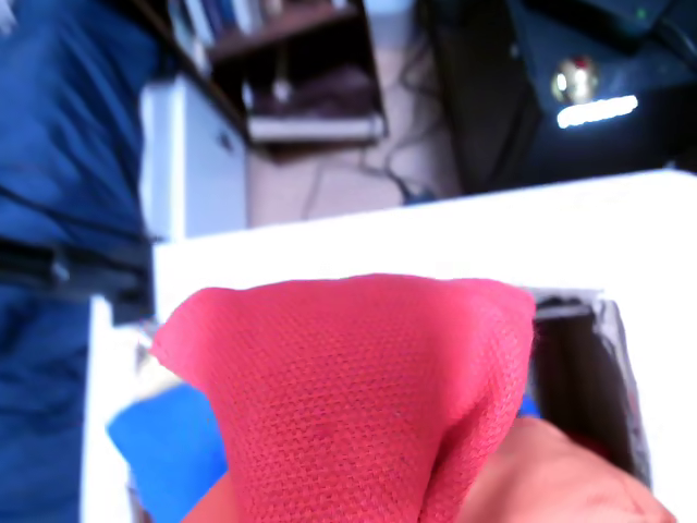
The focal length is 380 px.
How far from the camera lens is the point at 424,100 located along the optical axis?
2.315 feet

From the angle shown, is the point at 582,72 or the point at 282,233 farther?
the point at 582,72

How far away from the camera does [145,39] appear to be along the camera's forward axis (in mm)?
531

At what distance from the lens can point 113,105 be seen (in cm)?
48.5

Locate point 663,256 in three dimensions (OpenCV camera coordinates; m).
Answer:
(0.158, -0.005, 0.188)

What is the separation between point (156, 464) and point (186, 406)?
0.020m

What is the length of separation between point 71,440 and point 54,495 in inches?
1.76

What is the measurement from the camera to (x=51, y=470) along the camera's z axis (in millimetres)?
327

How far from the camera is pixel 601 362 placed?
13.2cm

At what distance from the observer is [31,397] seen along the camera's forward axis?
35.0cm

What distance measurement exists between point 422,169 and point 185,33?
41.8cm

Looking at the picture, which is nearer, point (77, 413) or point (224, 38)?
point (77, 413)

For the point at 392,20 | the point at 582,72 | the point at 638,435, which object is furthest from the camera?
the point at 392,20

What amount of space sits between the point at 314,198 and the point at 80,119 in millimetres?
389

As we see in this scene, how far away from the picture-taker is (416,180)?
69.1 cm

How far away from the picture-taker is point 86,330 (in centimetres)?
37.1

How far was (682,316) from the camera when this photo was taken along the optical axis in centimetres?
18.3

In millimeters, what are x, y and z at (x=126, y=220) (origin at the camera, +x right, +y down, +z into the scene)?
(-279, -60, 486)

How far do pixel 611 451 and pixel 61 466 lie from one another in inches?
16.22

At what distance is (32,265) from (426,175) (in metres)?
0.605

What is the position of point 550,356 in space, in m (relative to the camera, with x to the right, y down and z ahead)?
(0.100, 0.043, 0.185)

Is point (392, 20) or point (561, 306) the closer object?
point (561, 306)

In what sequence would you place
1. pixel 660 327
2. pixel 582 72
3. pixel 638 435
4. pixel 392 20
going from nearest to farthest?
pixel 638 435, pixel 660 327, pixel 582 72, pixel 392 20
